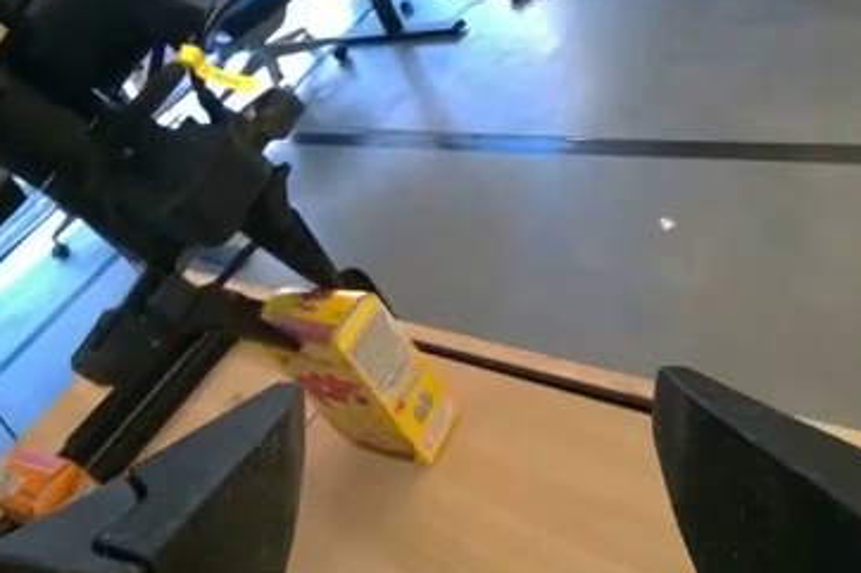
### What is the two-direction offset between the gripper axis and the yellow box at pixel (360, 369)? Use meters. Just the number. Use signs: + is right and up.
-0.039, -0.149

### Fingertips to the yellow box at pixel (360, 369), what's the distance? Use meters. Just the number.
0.326

